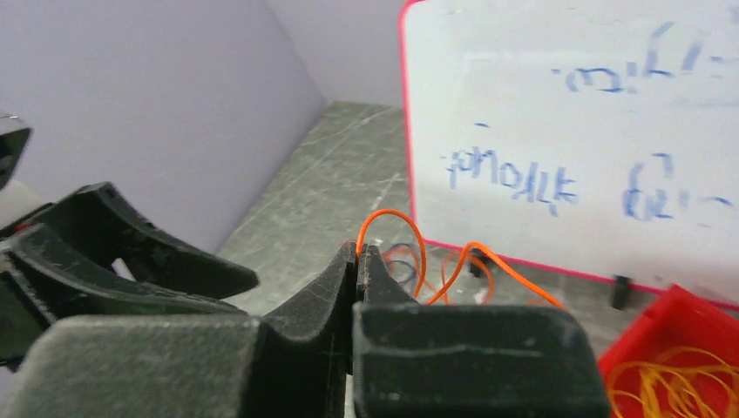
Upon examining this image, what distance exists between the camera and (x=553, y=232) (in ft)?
1.315

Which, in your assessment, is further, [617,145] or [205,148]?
[205,148]

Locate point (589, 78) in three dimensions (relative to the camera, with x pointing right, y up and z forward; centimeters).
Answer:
(19.2, 11.6, 33.8)

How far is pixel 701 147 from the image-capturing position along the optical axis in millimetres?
305

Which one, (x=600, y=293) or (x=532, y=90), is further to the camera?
(x=600, y=293)

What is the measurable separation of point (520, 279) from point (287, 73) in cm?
61.9

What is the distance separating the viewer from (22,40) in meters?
0.487

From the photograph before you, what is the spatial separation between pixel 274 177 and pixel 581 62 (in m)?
0.634

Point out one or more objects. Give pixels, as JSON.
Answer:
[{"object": "orange cable", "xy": [389, 211]}]

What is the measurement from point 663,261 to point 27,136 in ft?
1.580

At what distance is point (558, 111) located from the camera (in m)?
0.363

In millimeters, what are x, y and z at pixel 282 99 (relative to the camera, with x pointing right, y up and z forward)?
(-197, 227, 795)

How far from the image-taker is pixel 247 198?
0.788m

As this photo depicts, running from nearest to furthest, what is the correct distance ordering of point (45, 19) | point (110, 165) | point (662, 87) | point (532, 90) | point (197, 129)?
point (662, 87) < point (532, 90) < point (45, 19) < point (110, 165) < point (197, 129)

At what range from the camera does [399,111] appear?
0.734m

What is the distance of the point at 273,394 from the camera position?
0.038 meters

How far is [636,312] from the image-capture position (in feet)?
1.259

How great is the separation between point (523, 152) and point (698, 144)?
0.465 ft
